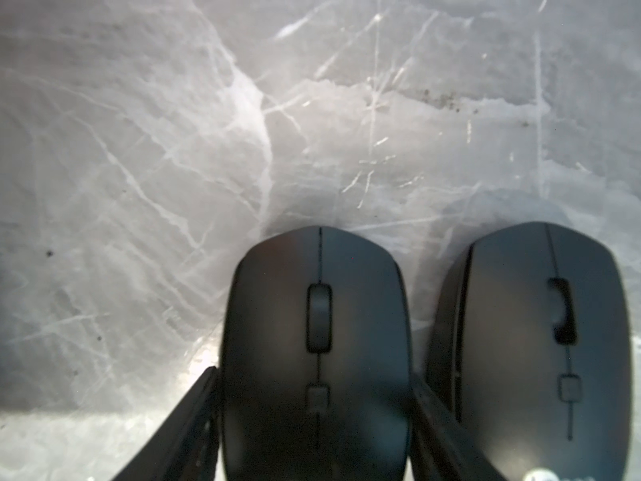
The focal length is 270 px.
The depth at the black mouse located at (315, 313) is 8.0 cm.
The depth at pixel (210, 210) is 9.5 cm.
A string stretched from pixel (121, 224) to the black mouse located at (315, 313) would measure 7.4 cm.
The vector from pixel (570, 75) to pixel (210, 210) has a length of 13.2 cm.
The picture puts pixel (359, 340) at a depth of 8.0 cm.
